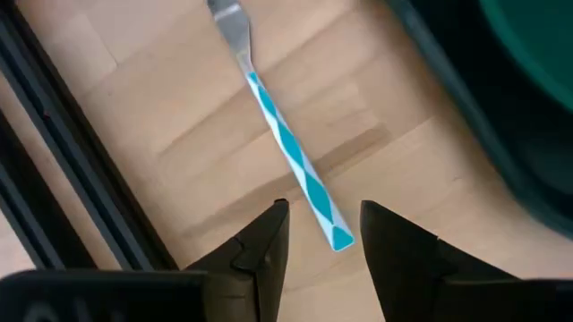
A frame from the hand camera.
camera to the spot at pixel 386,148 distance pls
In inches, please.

7.0 in

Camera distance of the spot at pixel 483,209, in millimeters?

172 mm

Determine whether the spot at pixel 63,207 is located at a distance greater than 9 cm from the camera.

yes

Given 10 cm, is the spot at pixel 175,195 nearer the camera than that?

no

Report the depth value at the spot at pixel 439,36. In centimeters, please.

15.3 cm

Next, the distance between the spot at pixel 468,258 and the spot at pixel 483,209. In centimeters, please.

13.3 cm

